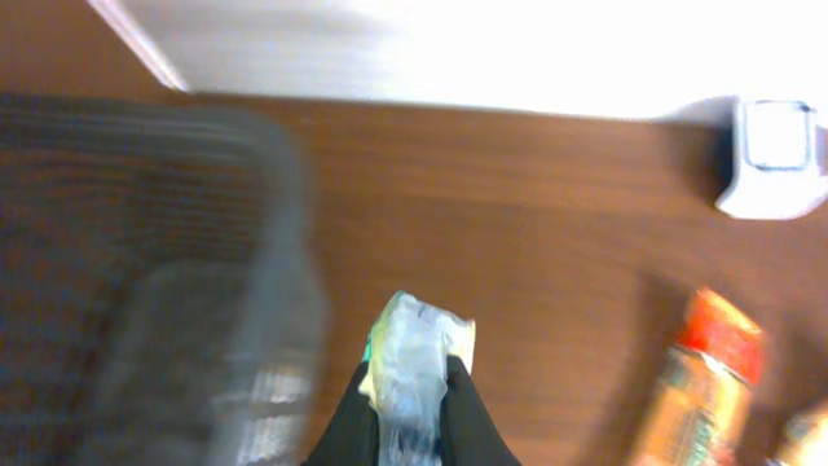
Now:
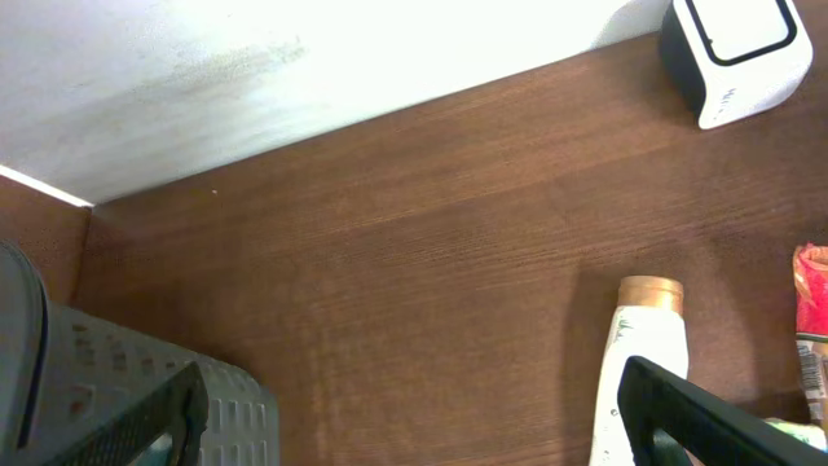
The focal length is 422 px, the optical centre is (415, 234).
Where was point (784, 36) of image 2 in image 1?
[800, 164]
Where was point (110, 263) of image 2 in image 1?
hidden
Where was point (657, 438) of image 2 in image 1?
on the gripper
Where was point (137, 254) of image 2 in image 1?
hidden
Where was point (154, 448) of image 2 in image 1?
on the gripper
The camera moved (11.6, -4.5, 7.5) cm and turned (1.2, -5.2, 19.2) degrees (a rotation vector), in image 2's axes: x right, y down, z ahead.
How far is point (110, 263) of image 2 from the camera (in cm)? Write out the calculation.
Same point in image 1: hidden, so can't triangulate
Depth by eye ≈ 56.3 cm
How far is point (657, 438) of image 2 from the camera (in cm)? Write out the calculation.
Same point in image 1: it moves with the camera, so can't triangulate
Depth by eye ≈ 8.1 cm
